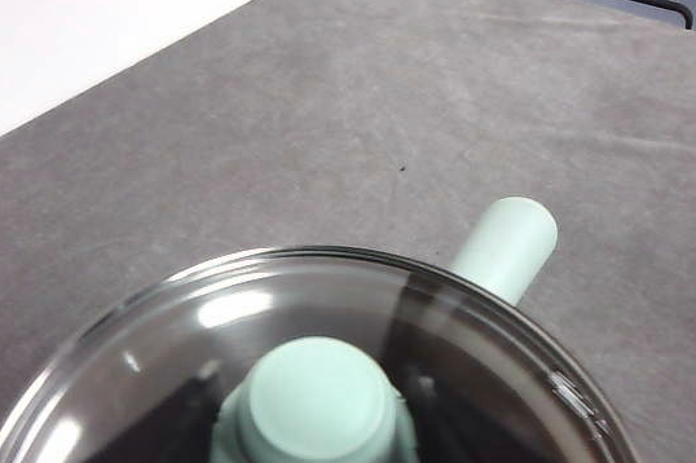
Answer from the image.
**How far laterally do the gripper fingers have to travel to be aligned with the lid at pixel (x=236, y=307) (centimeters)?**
3 centimeters to the left

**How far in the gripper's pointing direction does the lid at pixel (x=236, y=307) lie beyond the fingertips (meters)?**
~0.07 meters

